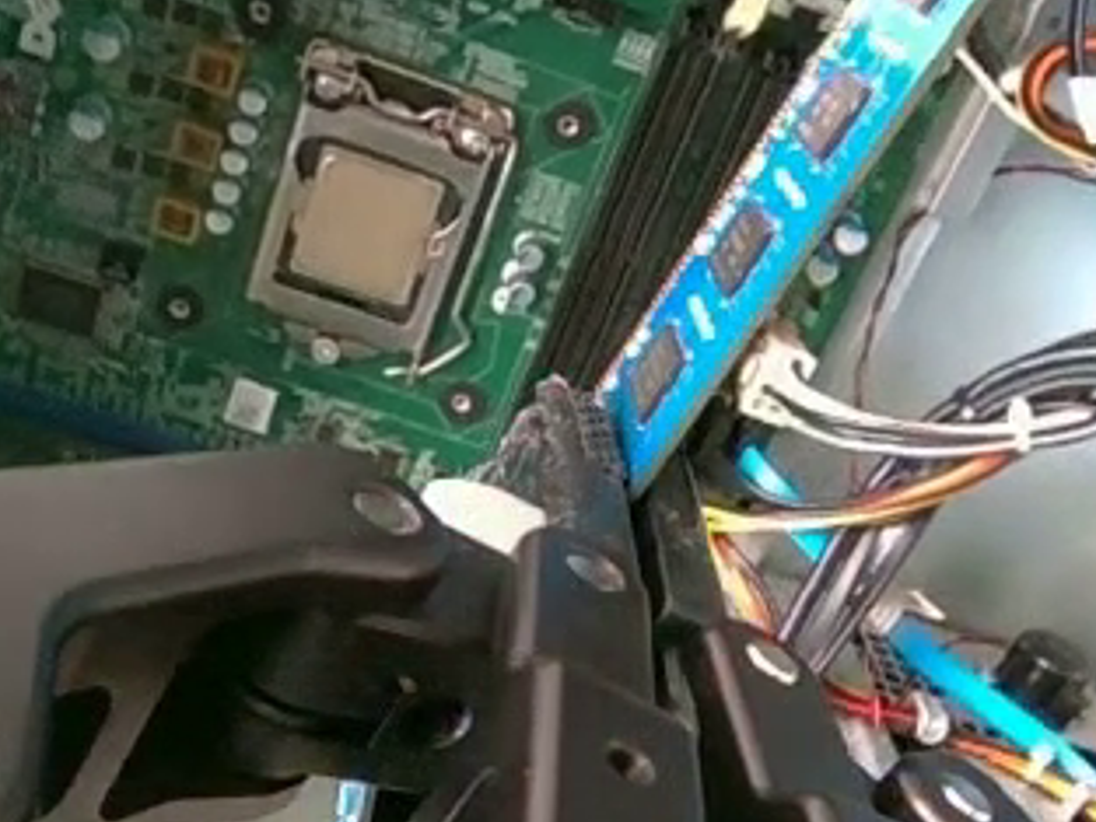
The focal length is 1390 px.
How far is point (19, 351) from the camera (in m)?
0.350
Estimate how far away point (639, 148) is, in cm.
32.2
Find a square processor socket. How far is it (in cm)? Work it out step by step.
Position in the image: (393, 169)
Opposite edges: (336, 333), (419, 73)
Apparent span = √((419 − 336)² + (333 − 73)²) = 273 px
True span ≈ 6.5 cm
Distance = focal length × true span ÷ apparent span = 1390 × 6.5 ÷ 273 = 33.1 cm
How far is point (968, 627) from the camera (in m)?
0.412
